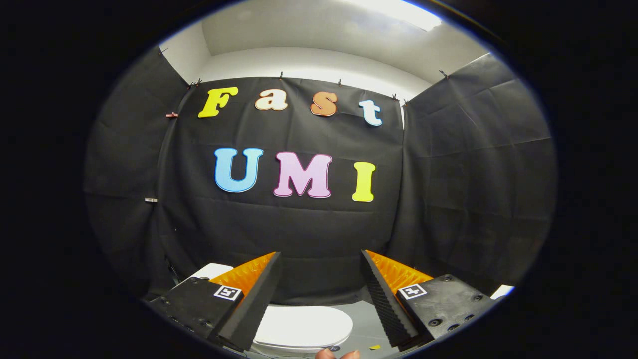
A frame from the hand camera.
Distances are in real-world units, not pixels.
The estimated distance from pixel [308, 144] to pixel [246, 117] is 49.4 centimetres.
The scene depth at pixel [304, 247] is 96.2 centimetres.
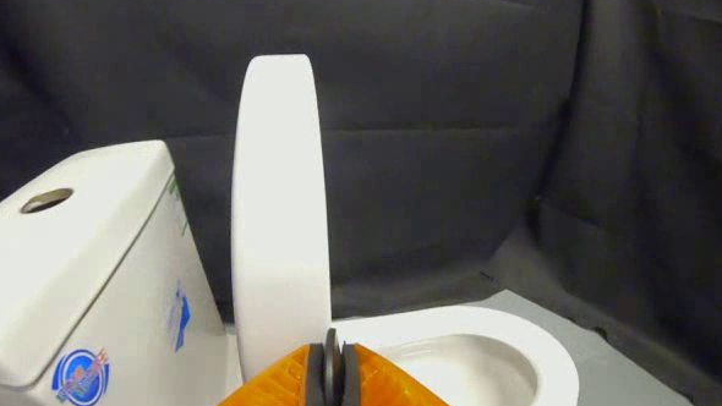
The estimated distance from pixel [530, 234] to pixel [567, 99] is 52.3 centimetres.
The scene depth at pixel [530, 234] is 127.5 centimetres.
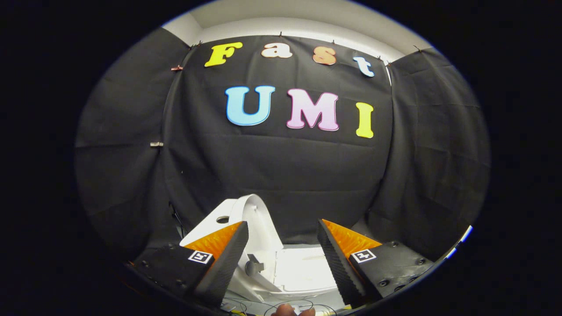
The estimated distance from pixel [367, 164] to pixel [235, 87] is 116.4 centimetres.
The scene depth at pixel [367, 164] is 98.9 centimetres.
